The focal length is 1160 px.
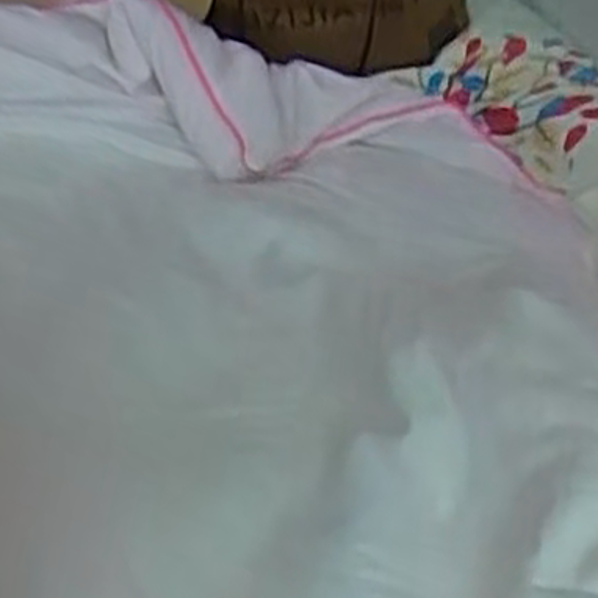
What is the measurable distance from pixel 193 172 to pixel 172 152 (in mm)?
43

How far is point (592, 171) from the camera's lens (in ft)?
3.439

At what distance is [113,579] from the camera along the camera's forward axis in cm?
70.4

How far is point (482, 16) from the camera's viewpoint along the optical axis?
146.3cm

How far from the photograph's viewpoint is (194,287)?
0.960 metres

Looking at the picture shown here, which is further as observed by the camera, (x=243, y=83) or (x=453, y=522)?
(x=243, y=83)

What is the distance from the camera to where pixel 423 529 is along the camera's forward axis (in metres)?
0.685

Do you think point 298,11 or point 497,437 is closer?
point 497,437

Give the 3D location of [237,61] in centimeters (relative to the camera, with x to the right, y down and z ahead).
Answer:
(-6.4, -24.6, 119.7)

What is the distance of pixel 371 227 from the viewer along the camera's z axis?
104.6cm

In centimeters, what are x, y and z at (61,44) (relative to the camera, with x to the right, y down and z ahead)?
(-24.1, -25.9, 118.4)

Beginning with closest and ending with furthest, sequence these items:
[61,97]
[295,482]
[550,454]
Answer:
[550,454] < [295,482] < [61,97]

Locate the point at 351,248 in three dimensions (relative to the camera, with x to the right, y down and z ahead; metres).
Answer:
(0.045, -0.043, 0.982)

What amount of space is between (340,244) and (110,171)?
0.285 meters

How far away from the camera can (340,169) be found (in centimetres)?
112.7

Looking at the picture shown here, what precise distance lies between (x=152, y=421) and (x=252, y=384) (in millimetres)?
77

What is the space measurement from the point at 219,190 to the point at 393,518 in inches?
18.88

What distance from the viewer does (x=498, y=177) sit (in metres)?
1.093

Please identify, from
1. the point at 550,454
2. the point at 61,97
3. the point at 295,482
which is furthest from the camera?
the point at 61,97

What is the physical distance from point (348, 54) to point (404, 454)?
0.682 m

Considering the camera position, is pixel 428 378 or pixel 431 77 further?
pixel 431 77

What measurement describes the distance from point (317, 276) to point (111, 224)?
24.8cm

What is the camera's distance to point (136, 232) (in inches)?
41.58
